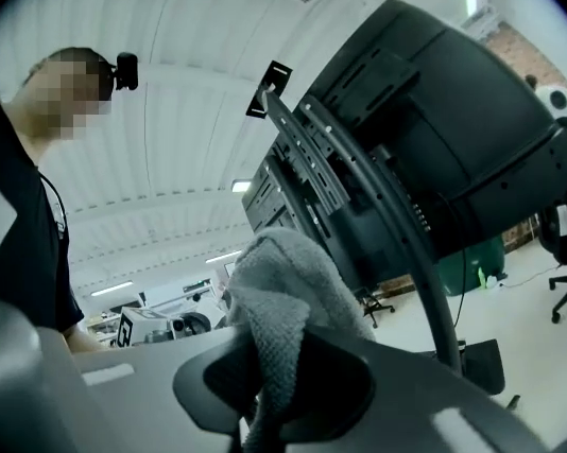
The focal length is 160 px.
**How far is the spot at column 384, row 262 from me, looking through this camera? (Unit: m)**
0.366 meters

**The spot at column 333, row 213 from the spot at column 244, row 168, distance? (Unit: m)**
2.367 meters

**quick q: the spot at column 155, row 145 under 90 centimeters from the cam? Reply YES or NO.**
NO

